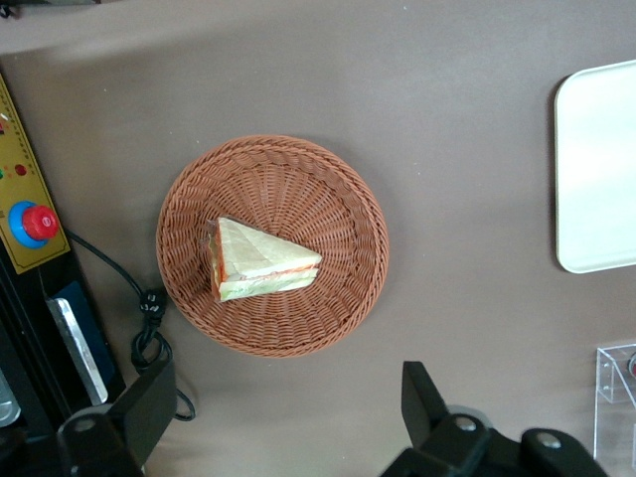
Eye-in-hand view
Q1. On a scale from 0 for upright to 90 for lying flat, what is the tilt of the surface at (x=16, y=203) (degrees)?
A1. 5

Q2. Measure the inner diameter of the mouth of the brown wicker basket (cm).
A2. 27.3

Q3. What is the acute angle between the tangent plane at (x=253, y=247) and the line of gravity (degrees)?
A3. 12

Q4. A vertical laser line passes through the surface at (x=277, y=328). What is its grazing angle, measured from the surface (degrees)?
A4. 36

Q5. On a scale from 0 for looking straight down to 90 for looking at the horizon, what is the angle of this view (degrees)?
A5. 16

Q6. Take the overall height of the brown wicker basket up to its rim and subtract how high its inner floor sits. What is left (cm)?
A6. 4.3

